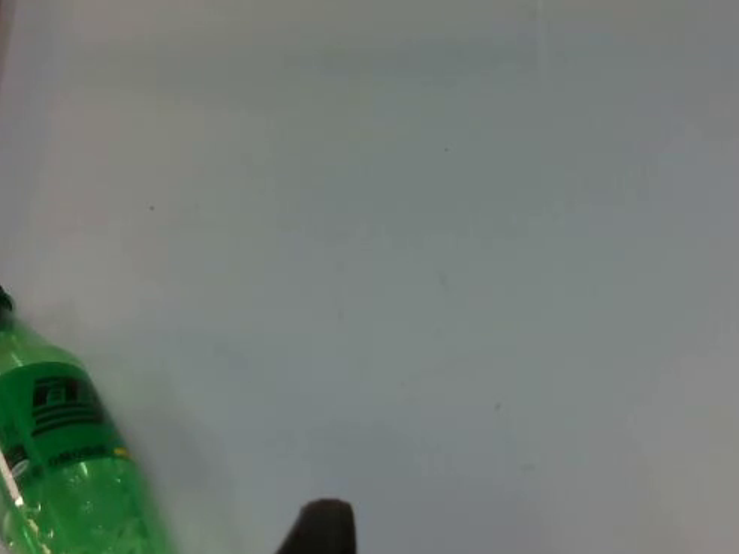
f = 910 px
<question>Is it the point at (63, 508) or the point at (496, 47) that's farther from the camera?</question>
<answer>the point at (496, 47)</answer>
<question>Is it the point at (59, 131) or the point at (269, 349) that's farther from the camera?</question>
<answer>the point at (59, 131)</answer>
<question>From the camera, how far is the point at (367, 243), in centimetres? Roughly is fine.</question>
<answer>~54 cm</answer>
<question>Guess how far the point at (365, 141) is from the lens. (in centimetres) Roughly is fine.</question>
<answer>~60 cm</answer>
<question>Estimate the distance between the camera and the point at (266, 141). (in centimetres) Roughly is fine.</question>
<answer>~61 cm</answer>
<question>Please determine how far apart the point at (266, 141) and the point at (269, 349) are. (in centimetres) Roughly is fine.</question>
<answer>~17 cm</answer>
